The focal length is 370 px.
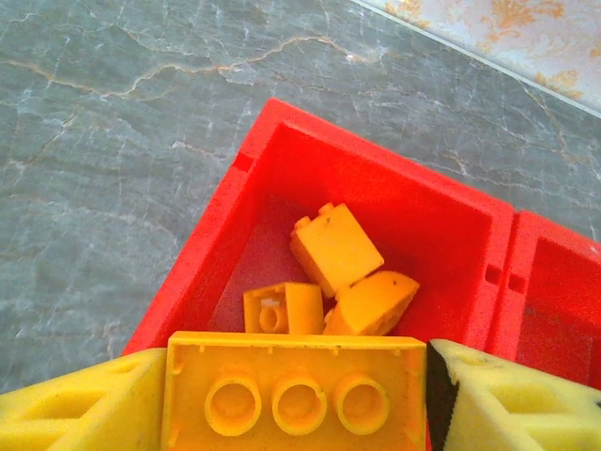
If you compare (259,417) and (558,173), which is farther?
(558,173)

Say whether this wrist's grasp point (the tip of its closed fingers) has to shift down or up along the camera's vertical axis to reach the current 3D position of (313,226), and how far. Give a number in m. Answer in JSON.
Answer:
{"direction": "up", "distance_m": 0.034}

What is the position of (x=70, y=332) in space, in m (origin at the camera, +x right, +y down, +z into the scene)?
(-0.118, 0.056, 0.193)

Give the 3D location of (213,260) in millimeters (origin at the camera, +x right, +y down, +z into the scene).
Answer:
(-33, 14, 150)

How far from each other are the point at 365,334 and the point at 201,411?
0.091m

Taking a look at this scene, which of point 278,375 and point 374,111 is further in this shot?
point 374,111

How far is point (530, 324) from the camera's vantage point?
22.3cm

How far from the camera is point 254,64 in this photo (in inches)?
10.34

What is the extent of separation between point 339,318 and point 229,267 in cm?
6.4

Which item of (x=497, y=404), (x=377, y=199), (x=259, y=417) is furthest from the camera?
(x=377, y=199)

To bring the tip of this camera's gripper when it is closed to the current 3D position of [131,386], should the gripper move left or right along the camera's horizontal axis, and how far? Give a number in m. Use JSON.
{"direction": "left", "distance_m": 0.033}

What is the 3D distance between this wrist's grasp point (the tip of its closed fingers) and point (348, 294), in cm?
8.4

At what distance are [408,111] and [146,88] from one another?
0.184 m

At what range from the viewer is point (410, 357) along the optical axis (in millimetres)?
91

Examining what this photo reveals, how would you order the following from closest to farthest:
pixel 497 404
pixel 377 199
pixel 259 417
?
pixel 497 404 → pixel 259 417 → pixel 377 199

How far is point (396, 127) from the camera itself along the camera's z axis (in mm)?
261

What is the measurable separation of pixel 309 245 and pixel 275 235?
1.44 inches

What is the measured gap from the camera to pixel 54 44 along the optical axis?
0.809 feet

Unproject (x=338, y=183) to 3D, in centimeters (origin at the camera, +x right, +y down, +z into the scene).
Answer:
(2.1, -2.1, 18.3)

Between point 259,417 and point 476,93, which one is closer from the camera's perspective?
point 259,417

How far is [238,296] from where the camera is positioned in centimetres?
20.5

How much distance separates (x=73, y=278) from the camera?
20.1 centimetres

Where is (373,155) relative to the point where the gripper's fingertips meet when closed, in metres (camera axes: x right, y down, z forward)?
(0.032, -0.065, 0.065)

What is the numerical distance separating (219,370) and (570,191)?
11.22 inches

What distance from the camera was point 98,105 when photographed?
236 millimetres

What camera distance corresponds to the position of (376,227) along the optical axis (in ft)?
0.684

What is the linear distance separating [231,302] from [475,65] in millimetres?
261
